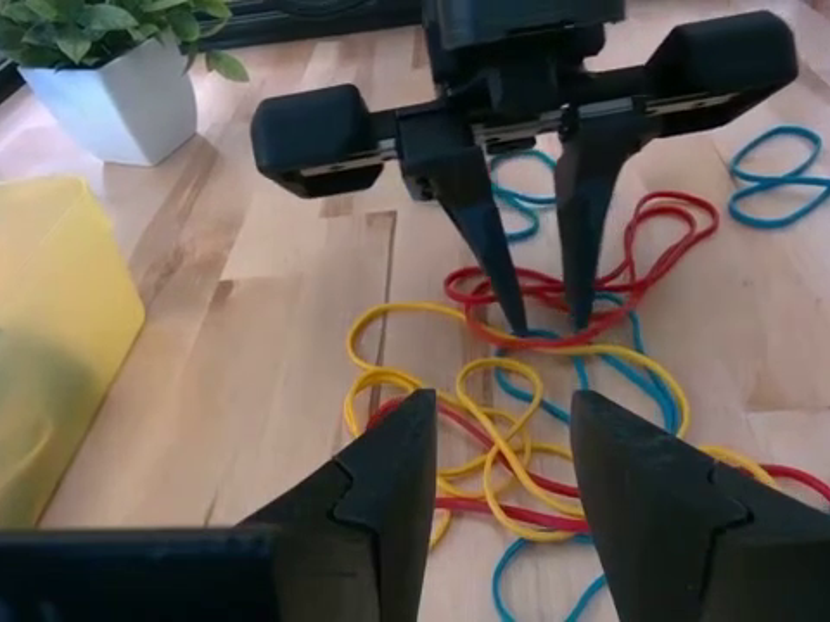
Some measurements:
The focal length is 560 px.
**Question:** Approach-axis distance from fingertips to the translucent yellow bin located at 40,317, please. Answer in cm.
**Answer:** The translucent yellow bin located at 40,317 is 8.6 centimeters ahead.

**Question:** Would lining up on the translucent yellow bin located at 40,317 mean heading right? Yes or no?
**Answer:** no

